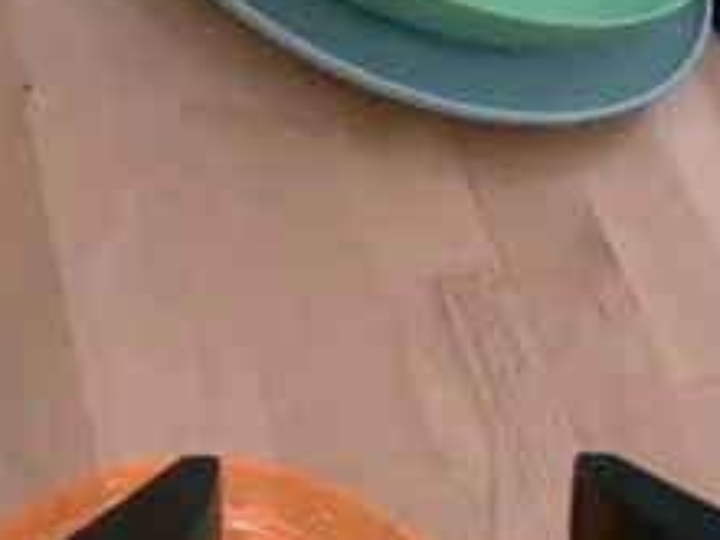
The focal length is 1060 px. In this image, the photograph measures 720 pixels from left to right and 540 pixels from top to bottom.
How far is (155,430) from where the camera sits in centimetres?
26.4

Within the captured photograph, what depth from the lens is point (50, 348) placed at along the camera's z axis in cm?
26.4

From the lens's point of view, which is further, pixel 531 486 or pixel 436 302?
pixel 436 302

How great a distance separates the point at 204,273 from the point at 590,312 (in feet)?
0.421

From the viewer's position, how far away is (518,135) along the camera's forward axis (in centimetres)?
38.2

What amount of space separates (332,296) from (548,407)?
2.84 inches

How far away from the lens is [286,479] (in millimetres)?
267

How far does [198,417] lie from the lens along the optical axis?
270 millimetres

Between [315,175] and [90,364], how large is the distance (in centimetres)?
10.2

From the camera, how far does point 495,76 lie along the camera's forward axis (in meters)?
0.363

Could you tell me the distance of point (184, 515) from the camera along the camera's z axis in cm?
8.7

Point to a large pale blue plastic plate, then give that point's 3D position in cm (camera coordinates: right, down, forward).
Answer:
(548, 67), at (6.4, -6.9, 37.5)

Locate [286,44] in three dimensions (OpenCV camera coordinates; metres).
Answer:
(-0.024, -0.071, 0.340)

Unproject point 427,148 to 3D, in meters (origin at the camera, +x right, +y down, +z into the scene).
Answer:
(0.022, -0.040, 0.360)

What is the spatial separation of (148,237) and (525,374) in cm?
11.8

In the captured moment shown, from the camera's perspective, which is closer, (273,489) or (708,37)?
(273,489)

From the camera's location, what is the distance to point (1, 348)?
259 mm

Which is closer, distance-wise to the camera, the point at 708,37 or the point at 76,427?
the point at 76,427
